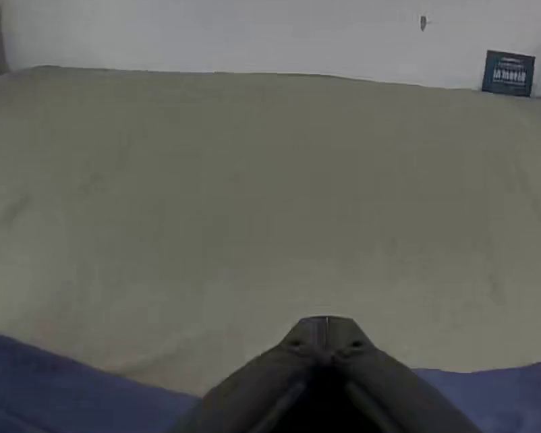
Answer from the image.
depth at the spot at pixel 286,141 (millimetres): 638
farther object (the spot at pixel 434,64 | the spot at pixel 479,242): spot at pixel 434,64
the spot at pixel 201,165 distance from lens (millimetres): 572
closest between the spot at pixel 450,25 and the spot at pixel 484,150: spot at pixel 484,150
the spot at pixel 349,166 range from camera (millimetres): 565
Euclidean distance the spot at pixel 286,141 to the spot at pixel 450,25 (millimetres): 734
